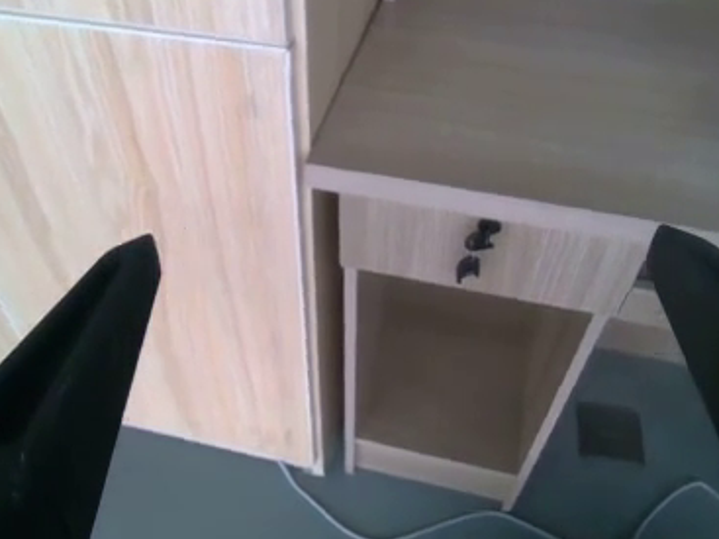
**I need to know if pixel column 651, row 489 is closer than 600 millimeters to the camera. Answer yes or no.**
No

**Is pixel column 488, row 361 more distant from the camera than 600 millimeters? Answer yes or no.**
Yes

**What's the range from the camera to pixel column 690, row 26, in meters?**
~0.765 meters

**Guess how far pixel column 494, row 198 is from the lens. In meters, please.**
~0.567 meters

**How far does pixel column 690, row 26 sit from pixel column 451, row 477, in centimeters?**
~72.7 centimeters

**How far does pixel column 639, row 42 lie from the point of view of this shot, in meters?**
~0.740 meters

